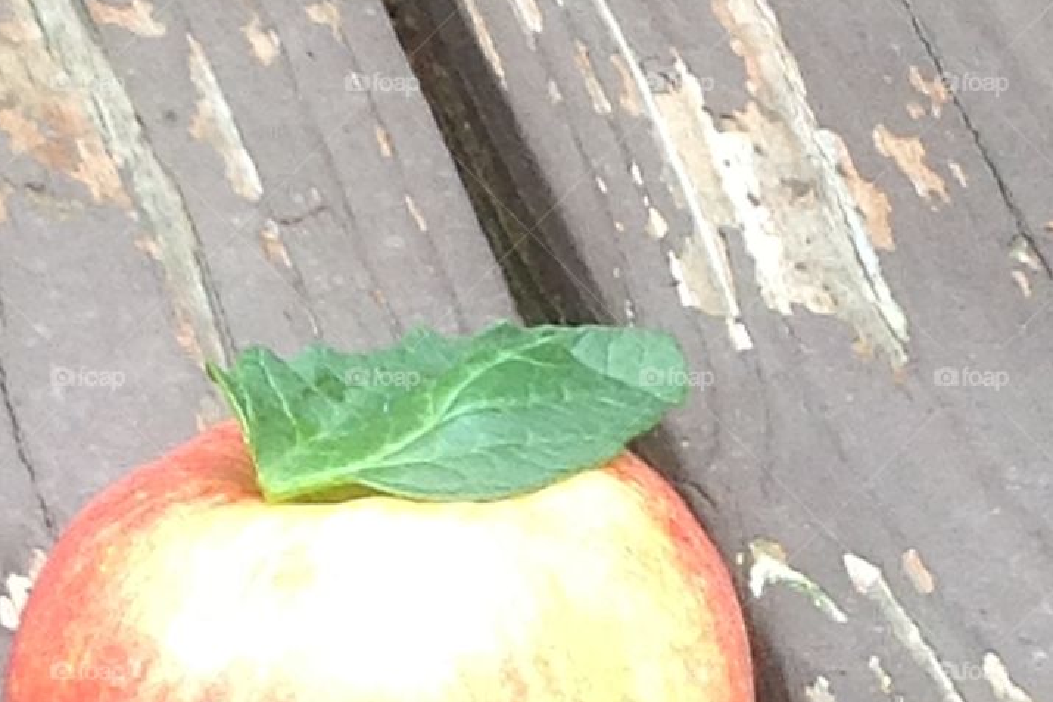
the green leaf overall length	4.5 centimeters.
sensor-to-green leaf distance	40.2 centimeters.
